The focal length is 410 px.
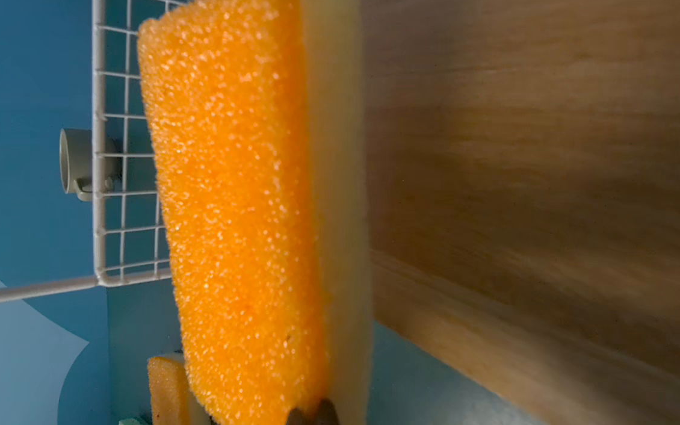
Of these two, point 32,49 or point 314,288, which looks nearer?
point 314,288

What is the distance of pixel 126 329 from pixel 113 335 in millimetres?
71

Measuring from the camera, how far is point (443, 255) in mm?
117

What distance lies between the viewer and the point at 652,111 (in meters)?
0.081

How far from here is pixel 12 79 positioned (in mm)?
473

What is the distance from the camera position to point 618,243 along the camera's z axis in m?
0.087

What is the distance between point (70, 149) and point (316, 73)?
0.418 m

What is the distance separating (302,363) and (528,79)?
79 millimetres

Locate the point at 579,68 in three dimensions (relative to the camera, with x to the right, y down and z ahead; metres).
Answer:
(0.050, -0.029, 0.089)

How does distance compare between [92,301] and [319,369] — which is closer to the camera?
[319,369]

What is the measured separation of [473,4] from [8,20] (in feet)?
1.974

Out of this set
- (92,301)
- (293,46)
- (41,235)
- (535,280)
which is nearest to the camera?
(293,46)

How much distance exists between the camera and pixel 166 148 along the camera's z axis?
0.375 ft

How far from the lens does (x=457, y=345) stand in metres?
0.117

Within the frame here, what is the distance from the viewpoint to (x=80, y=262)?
1.815ft

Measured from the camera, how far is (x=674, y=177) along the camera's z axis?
80mm

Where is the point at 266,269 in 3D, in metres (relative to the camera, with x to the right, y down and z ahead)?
(-0.017, 0.012, 0.092)

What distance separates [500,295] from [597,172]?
3.5 centimetres

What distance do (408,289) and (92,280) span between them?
0.112 meters

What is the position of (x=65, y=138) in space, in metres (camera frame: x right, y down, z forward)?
(-0.290, -0.073, 0.398)

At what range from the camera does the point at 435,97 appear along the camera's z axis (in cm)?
11.5

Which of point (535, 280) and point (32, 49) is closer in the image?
point (535, 280)

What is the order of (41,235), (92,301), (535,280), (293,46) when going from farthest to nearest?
(92,301), (41,235), (535,280), (293,46)
